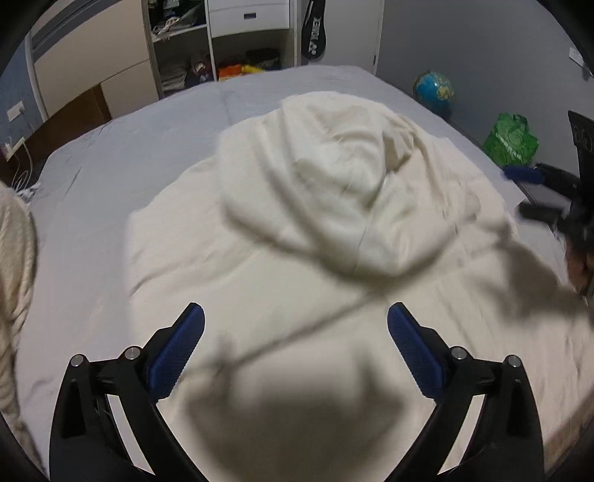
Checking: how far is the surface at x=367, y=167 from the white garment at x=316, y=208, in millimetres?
approx 58 millimetres
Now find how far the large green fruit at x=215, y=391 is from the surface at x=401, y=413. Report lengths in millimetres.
I can't see the large green fruit here.
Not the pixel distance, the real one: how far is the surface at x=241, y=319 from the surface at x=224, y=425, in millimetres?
About 91 millimetres apart.
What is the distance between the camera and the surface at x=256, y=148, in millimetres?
About 187 millimetres from the camera.
